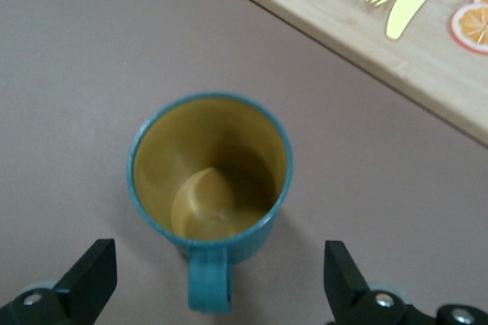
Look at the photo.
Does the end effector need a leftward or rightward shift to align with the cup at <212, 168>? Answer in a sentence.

For alignment with the cup at <212, 168>, the direction of travel is left.

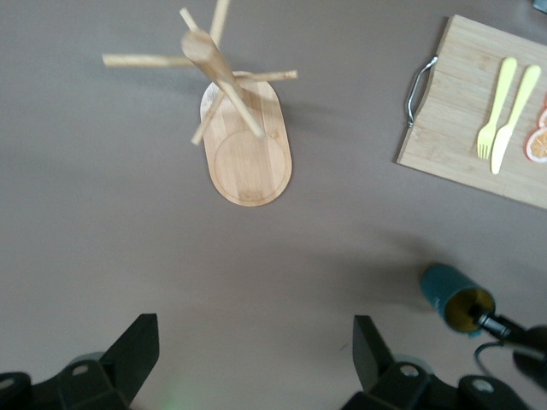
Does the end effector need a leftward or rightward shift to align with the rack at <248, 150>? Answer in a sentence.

For alignment with the rack at <248, 150>, the direction of travel is left.

